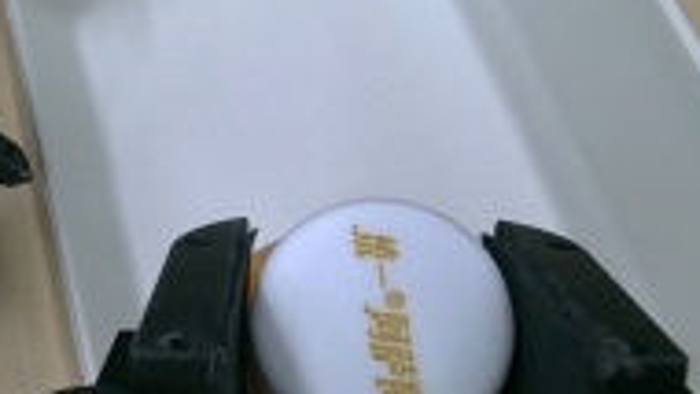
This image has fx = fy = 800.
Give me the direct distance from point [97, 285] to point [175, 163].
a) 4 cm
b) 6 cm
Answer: b) 6 cm
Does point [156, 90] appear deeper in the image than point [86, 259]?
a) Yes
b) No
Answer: a) Yes
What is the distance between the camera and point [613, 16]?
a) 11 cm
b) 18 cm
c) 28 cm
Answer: c) 28 cm
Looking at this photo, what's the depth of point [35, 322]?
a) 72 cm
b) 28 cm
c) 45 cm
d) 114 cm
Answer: b) 28 cm
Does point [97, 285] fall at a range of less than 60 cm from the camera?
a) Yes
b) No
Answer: a) Yes
